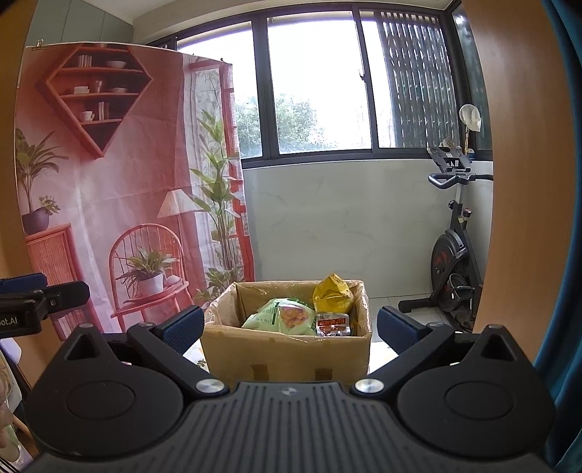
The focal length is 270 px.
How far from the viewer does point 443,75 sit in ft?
5.317

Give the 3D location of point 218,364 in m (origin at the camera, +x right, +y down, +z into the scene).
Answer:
(-0.134, 0.233, 0.466)

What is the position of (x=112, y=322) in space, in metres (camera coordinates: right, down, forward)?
(-0.796, 0.367, 1.007)

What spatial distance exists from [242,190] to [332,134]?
30.72 inches

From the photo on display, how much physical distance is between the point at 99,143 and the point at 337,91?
1598 millimetres

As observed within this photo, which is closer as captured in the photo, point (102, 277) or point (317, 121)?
point (102, 277)

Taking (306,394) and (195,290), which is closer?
(306,394)

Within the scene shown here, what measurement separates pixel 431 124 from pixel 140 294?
2219 millimetres

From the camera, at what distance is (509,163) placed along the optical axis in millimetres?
449

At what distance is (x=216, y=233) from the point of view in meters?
1.500

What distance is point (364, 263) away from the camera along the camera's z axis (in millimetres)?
1886

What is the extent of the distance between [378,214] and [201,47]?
1.999 m

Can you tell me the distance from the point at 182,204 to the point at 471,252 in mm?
1517

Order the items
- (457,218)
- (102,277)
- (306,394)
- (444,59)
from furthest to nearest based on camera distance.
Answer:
(444,59) → (457,218) → (102,277) → (306,394)

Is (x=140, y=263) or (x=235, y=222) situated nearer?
(x=140, y=263)

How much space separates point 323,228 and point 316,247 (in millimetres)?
145

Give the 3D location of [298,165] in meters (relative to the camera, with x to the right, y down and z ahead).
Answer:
(0.066, -0.510, 1.768)

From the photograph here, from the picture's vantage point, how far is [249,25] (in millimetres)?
1695

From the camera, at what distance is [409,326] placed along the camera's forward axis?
3.73 inches

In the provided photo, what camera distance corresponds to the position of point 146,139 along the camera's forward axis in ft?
3.588

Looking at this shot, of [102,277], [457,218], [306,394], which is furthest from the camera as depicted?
[457,218]

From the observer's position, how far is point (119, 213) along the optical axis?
40.40 inches

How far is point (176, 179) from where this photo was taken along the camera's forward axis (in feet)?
4.154
